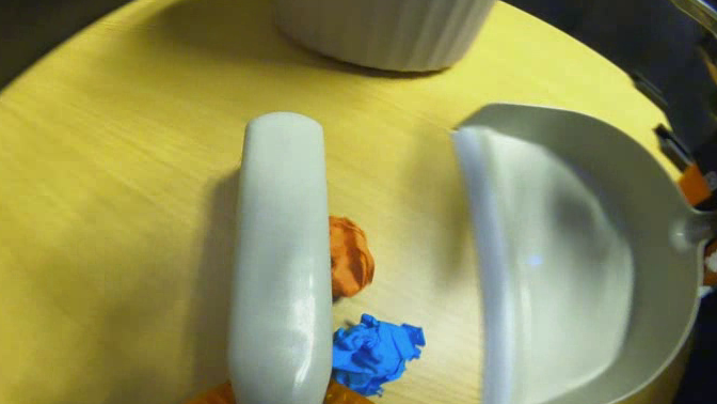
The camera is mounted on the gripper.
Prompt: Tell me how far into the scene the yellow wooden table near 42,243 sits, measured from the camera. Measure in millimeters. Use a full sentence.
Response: In camera coordinates, the yellow wooden table near 42,243 has a depth of 137 millimeters.

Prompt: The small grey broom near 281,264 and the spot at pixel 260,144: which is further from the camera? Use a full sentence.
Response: Between the small grey broom near 281,264 and the spot at pixel 260,144, the more distant from the lens is the spot at pixel 260,144.

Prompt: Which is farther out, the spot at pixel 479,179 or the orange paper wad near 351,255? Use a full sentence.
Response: Between the orange paper wad near 351,255 and the spot at pixel 479,179, the one that lies farther from the camera is the spot at pixel 479,179.

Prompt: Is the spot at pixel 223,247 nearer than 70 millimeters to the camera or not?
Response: No

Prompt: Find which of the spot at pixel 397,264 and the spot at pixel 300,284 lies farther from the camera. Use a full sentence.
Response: In terms of distance to the camera, between the spot at pixel 397,264 and the spot at pixel 300,284 the larger belongs to the spot at pixel 397,264.

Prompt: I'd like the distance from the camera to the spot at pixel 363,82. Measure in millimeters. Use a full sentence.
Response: Along the camera's viewing axis, the spot at pixel 363,82 is 226 millimeters out.

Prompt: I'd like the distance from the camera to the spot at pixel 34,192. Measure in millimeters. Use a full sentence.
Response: Measured from the camera, the spot at pixel 34,192 is 149 millimeters away.

